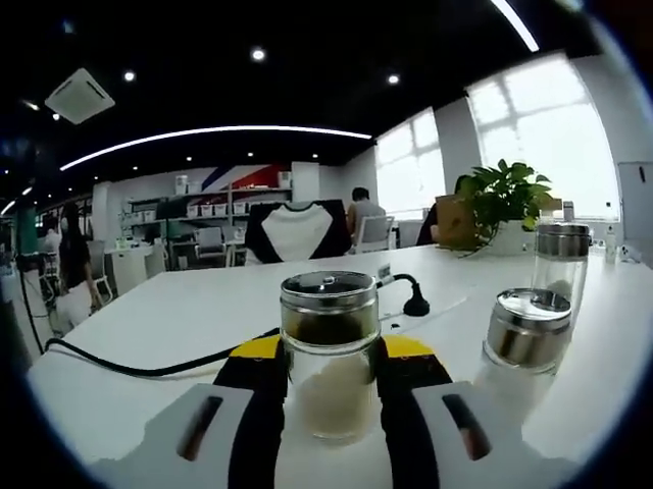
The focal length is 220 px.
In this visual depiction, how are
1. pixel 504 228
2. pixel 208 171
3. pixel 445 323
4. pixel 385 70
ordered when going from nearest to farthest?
pixel 445 323
pixel 504 228
pixel 385 70
pixel 208 171

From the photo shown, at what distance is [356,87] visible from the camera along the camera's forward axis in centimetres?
263.2

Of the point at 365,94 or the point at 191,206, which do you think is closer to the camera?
the point at 365,94

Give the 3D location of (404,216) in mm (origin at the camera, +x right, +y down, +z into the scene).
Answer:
(1225, -455, 3530)

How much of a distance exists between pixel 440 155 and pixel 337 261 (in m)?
2.751

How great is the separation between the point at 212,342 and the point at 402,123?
3996 mm

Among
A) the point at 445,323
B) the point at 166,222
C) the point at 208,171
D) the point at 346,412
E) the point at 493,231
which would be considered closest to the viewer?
the point at 346,412

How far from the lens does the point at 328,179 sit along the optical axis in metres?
5.359

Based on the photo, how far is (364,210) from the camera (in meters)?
2.345

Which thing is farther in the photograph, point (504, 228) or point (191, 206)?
point (191, 206)

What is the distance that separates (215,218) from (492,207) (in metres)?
4.790

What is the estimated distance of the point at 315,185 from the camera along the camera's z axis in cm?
518.2

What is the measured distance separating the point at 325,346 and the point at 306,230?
875 millimetres

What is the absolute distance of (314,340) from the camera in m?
0.077

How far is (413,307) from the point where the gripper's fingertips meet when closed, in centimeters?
17.7

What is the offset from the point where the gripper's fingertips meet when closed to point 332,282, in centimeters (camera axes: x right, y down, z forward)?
(0.2, -3.3, -3.4)

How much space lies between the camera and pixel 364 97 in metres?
2.918

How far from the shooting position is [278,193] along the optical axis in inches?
187.76

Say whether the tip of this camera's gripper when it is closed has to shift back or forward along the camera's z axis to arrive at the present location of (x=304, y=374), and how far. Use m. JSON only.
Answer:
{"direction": "back", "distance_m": 0.043}

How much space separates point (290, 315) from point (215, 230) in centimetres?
429.2

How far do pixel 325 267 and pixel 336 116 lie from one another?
3854 mm

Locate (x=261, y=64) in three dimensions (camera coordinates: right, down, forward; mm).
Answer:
(-909, -2269, 1907)

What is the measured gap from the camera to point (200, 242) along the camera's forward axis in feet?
11.432

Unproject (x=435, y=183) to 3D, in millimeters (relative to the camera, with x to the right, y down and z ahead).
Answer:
(1494, -867, 2813)

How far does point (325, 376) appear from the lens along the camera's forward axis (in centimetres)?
7.7

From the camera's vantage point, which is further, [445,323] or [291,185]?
[291,185]

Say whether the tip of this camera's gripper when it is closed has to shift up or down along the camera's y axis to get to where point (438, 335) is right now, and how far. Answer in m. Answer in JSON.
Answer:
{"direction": "down", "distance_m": 0.053}
